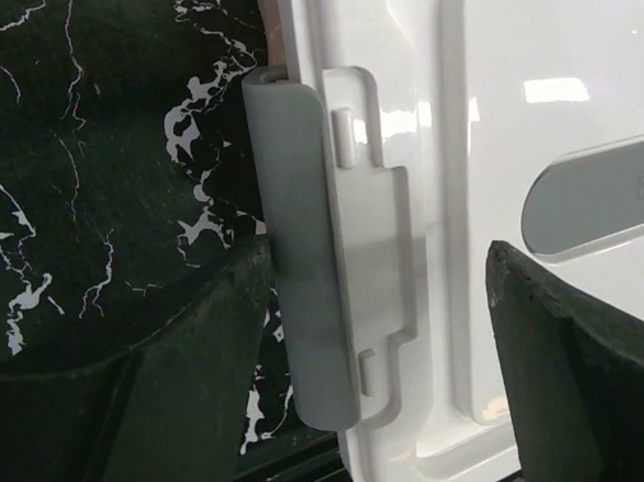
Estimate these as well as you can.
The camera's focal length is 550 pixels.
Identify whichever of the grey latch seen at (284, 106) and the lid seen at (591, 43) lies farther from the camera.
It's the lid.
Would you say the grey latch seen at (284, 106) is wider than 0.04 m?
No.
